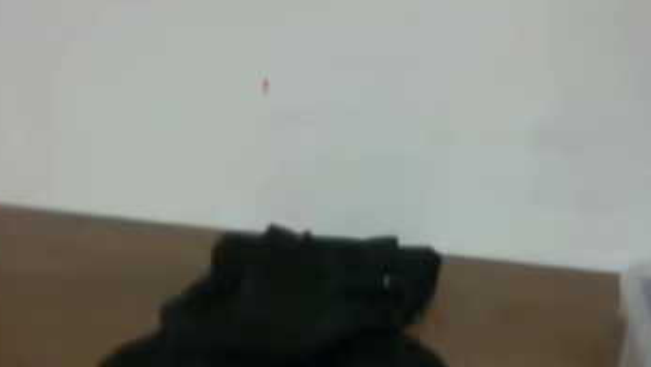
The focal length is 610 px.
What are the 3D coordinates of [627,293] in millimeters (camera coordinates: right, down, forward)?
(186, 67, 347)

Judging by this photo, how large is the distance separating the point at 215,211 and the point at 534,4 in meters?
0.396

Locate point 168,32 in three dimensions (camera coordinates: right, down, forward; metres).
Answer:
(-0.146, -0.143, 0.629)

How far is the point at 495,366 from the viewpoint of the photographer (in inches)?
19.03

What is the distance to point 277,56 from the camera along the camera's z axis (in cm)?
61.2

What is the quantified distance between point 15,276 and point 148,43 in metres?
0.255

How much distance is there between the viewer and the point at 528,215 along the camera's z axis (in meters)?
0.613

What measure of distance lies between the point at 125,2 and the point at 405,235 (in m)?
0.355

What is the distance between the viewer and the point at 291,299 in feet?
1.536

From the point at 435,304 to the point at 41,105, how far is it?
1.505ft

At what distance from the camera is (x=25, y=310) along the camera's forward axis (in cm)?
56.5

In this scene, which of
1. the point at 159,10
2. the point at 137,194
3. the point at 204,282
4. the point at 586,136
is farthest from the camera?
the point at 137,194

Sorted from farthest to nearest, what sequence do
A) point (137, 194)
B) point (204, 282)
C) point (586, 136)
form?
1. point (137, 194)
2. point (586, 136)
3. point (204, 282)

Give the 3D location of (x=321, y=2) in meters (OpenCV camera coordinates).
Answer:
(-0.001, -0.165, 0.582)

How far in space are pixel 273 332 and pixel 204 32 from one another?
320mm

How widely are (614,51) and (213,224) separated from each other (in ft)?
1.496

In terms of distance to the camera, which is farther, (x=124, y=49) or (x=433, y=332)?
(x=124, y=49)

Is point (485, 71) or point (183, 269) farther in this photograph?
point (183, 269)

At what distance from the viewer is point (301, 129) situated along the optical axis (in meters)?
0.636

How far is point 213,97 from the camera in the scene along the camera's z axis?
64.5cm

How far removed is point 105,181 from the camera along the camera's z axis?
71.5 cm

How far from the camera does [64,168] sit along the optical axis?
720mm

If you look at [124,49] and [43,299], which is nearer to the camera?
[43,299]
